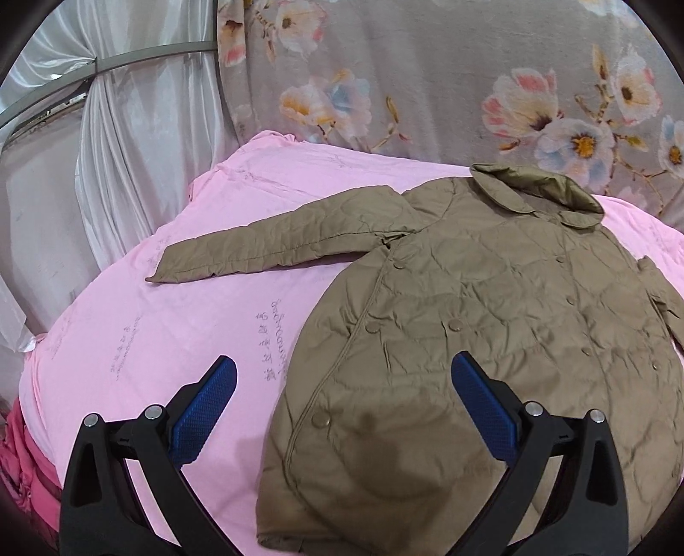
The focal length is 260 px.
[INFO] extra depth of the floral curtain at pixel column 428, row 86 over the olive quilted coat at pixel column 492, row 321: 222 millimeters
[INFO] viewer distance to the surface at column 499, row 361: 177 millimeters
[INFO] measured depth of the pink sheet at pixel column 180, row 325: 272 millimeters
